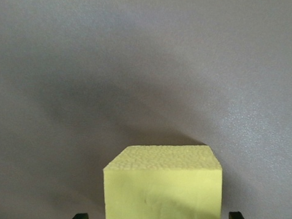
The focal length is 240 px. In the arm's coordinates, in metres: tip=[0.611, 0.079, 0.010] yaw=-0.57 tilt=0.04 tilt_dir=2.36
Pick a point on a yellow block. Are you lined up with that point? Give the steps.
Yellow block: pixel (161, 189)
Going straight down, the gripper lands at: (159, 215)
Offset right in the picture ≈ 0.006 m
Offset up in the picture ≈ 0.036 m
Picture right, in the arm's axes = (cos(yaw), sin(yaw)) = (cos(-0.57), sin(-0.57)) = (0.842, -0.540)
Picture up, in the arm's axes = (-sin(yaw), cos(yaw)) = (0.540, 0.842)
Move = offset right * picture right + offset up * picture up = 0.006 * (0.842, -0.540) + 0.036 * (0.540, 0.842) = (0.024, 0.027) m
Target = tip + move = (0.611, 0.079) + (0.024, 0.027) = (0.635, 0.106) m
Distance to move = sqrt(0.024^2 + 0.027^2) = 0.036 m
Lined up (within 0.02 m)? 0.036 >= 0.02, so no
